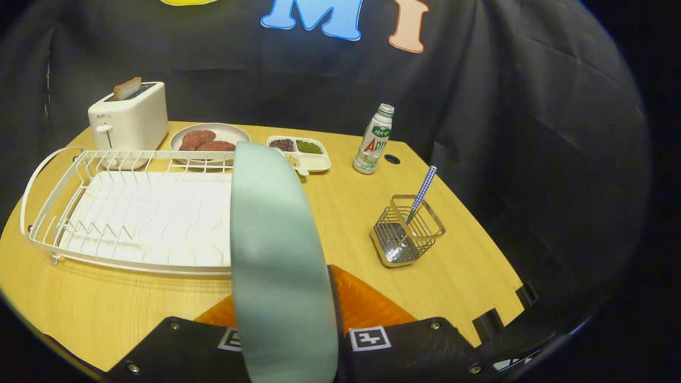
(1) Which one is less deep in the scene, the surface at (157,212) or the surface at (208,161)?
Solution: the surface at (157,212)
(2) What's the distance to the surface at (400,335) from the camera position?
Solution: 6.9 cm
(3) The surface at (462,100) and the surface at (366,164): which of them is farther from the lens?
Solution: the surface at (462,100)
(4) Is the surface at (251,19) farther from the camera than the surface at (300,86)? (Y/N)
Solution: N
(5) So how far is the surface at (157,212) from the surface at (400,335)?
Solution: 40.3 cm
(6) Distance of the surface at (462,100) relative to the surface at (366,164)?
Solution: 70.5 cm
